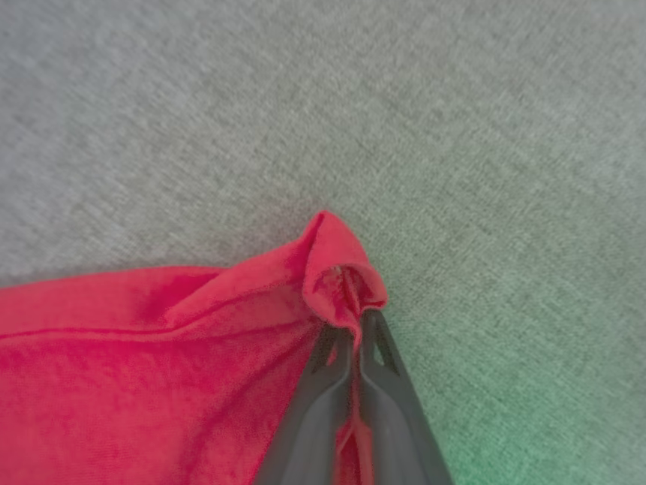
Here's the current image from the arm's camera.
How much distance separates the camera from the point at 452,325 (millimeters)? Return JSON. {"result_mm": 103}
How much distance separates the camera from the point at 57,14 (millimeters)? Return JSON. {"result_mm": 107}
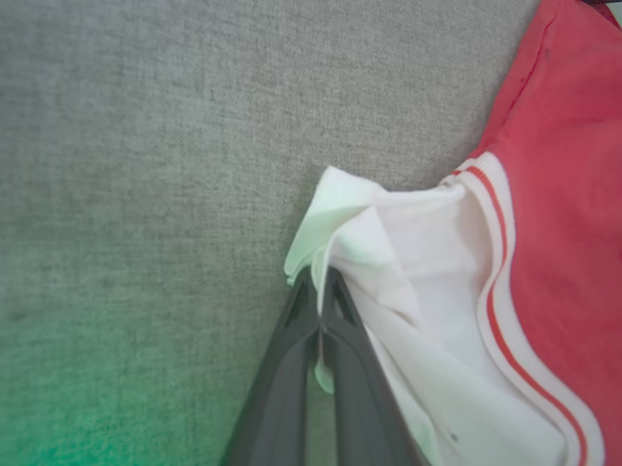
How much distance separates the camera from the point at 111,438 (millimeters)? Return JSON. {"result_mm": 81}
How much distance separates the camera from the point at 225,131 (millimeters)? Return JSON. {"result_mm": 93}
